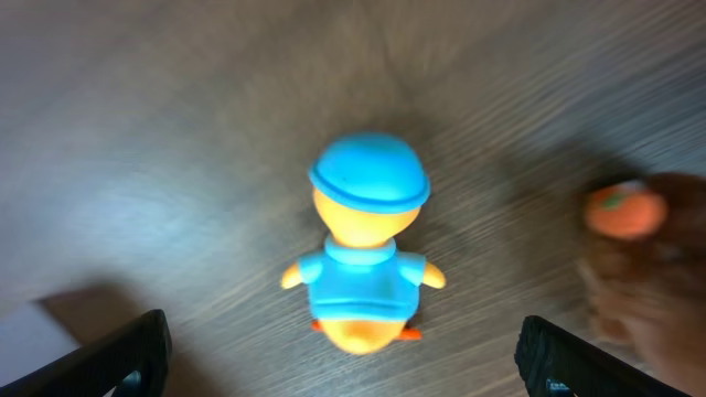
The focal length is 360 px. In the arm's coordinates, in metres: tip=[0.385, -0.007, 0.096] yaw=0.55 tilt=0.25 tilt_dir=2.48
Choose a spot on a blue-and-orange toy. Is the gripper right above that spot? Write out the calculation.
Blue-and-orange toy: pixel (364, 277)
Spot straight below the gripper: (363, 245)
Error right in the picture ≈ 0.001 m
Error up in the picture ≈ -0.014 m
Picture right, in the arm's axes = (cos(yaw), sin(yaw)) = (cos(0.55), sin(0.55)) = (0.853, 0.523)
Picture up, in the arm's axes = (-sin(yaw), cos(yaw)) = (-0.523, 0.853)
Move = error right × picture right + error up × picture up = 0.001 × (0.853, 0.523) + (-0.014) × (-0.523, 0.853) = (0.008, -0.011) m
New position = tip + move = (0.385, -0.007) + (0.008, -0.011) = (0.393, -0.018) m
Distance to move = √(0.008² + (-0.011)²) = 0.014 m
Lined up (within 0.02 m)? 0.014 < 0.02, so yes
